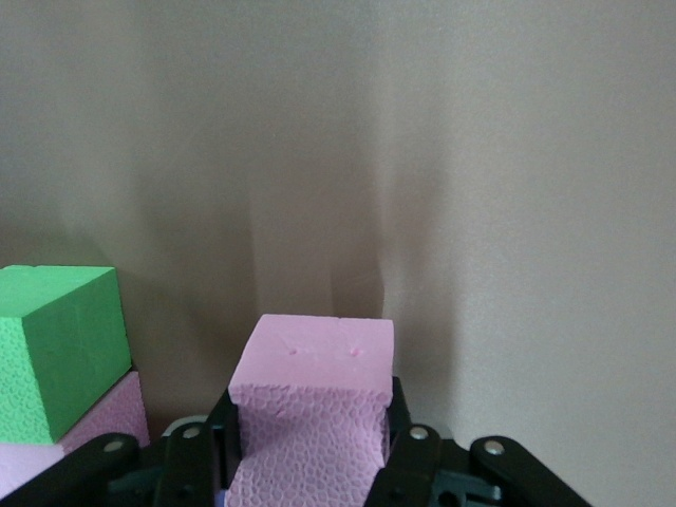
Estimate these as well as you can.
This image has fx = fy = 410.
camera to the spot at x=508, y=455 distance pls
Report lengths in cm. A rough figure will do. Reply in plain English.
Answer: Close to 10 centimetres.
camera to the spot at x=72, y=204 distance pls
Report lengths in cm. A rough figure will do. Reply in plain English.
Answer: Close to 21 centimetres.
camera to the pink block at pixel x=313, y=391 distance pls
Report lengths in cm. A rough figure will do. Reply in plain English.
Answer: Close to 13 centimetres.
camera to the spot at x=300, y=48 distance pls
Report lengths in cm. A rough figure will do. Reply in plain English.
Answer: Close to 18 centimetres.
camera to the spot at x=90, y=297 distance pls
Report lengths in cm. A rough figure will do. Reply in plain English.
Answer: Close to 20 centimetres.
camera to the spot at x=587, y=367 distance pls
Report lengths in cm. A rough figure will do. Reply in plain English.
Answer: Close to 21 centimetres.
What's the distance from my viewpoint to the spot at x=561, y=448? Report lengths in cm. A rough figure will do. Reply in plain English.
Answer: Maybe 22 centimetres.
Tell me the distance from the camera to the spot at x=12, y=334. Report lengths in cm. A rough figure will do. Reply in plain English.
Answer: I'd estimate 16 centimetres.
